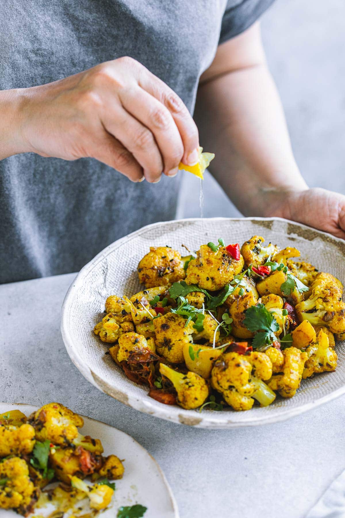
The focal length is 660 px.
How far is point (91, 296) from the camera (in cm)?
62.7
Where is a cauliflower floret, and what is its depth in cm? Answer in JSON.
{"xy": [243, 379], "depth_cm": 50.6}
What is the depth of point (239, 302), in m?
0.57
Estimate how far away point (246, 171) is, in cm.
86.5
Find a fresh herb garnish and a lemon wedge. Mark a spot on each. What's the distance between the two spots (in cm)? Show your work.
Fresh herb garnish: pixel (260, 326), depth ≈ 54.6 cm
Lemon wedge: pixel (198, 165), depth ≈ 59.5 cm
Difference across the image ≈ 14.9 cm
Depth difference = 59.5 - 54.6 = 4.9 cm
Total distance = sqrt(difference across the image^2 + depth difference^2) = sqrt(14.9^2 + 4.9^2) = 15.7 cm
